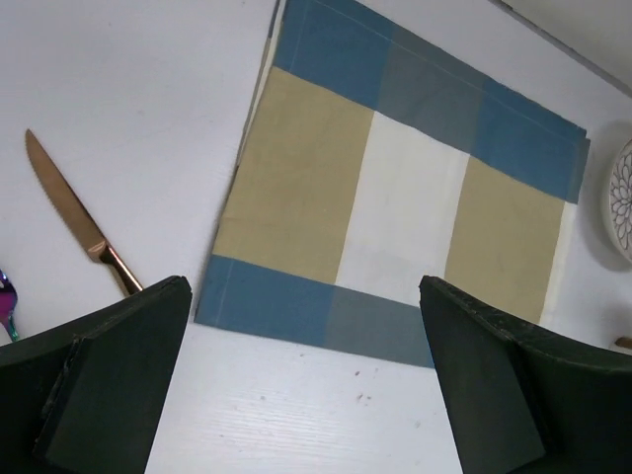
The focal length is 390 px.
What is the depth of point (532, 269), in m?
0.52
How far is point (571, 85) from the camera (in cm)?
54.7
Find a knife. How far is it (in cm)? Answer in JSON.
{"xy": [60, 193], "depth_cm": 31.8}
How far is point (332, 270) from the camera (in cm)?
40.7
